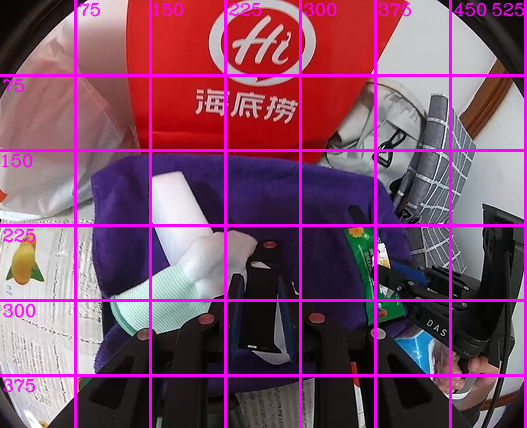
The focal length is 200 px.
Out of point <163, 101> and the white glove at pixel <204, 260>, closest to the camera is the white glove at pixel <204, 260>.
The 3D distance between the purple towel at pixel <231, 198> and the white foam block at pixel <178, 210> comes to 84 mm.
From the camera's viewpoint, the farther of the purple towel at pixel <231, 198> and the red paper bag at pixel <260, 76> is the purple towel.
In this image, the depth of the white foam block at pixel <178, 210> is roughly 136 mm.
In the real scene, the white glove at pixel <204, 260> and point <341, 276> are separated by 155 mm, point to point.
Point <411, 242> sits 230 mm from the camera.
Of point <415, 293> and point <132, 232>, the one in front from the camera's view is point <415, 293>.
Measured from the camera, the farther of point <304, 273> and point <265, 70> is point <304, 273>.
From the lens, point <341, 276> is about 207 mm away.
